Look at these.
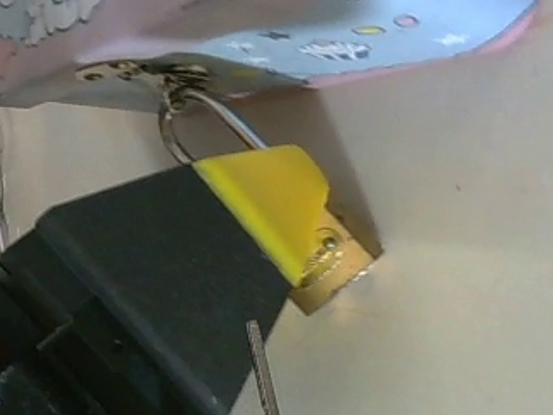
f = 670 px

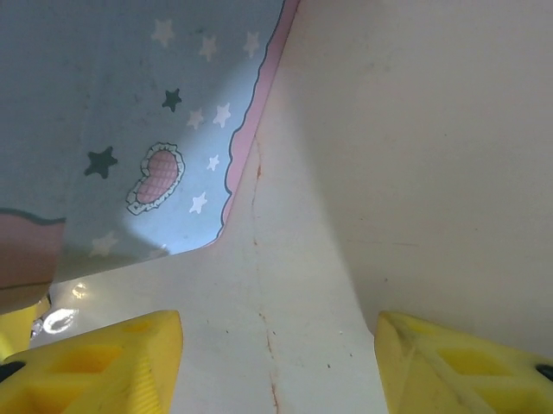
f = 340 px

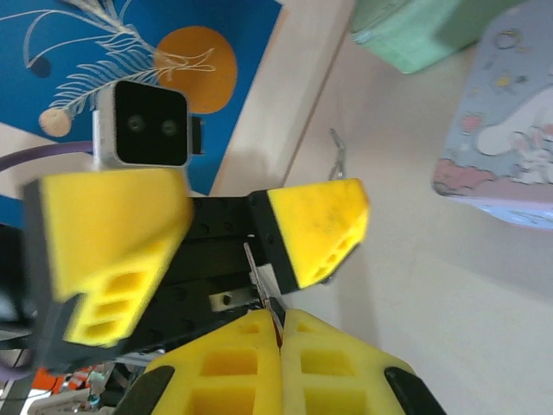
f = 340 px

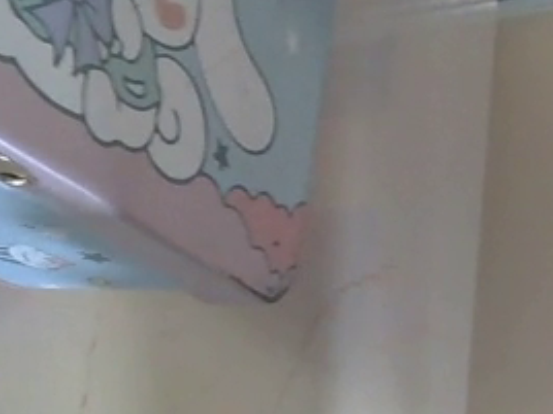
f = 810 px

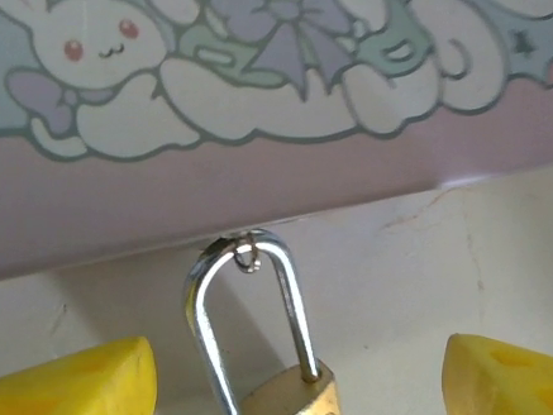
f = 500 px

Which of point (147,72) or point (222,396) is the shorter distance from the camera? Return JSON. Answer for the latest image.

{"result": "point (147,72)"}

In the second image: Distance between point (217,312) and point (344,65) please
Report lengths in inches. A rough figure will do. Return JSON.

{"result_in": 4}

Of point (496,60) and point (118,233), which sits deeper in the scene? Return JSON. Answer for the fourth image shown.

{"result": "point (496,60)"}

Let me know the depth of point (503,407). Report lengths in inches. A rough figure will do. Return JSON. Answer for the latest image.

{"result_in": 3}

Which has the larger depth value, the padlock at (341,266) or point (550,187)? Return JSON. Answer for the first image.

{"result": "padlock at (341,266)"}

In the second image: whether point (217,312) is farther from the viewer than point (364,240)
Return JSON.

{"result": true}

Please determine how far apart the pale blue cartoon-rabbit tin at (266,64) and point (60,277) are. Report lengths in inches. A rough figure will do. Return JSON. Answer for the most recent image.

{"result_in": 3}

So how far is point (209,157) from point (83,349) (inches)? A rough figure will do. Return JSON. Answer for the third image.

{"result_in": 25}

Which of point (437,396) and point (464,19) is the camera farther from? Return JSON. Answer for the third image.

{"result": "point (464,19)"}

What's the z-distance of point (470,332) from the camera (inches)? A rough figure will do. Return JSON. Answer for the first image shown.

{"result_in": 6}

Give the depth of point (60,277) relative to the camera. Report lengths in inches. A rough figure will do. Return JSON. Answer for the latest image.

{"result_in": 5}

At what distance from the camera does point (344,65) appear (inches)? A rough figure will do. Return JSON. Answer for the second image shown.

{"result_in": 4}

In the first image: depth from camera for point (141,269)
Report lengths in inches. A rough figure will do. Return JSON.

{"result_in": 5}

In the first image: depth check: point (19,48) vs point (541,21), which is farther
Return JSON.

{"result": "point (19,48)"}

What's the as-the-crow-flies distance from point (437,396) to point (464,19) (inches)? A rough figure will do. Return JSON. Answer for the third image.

{"result_in": 13}

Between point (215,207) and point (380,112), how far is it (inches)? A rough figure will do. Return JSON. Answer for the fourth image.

{"result_in": 13}

